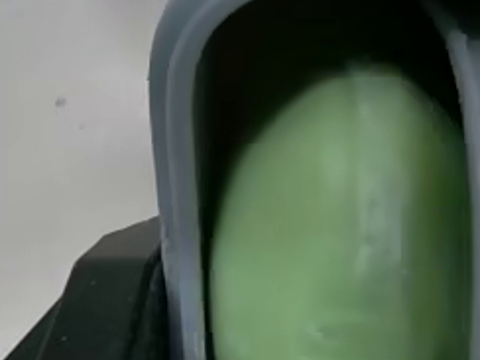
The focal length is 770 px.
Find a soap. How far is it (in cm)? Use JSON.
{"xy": [343, 229], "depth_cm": 5.8}
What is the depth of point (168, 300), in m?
0.069
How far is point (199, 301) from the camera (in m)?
0.067
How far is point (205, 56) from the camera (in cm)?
6.7
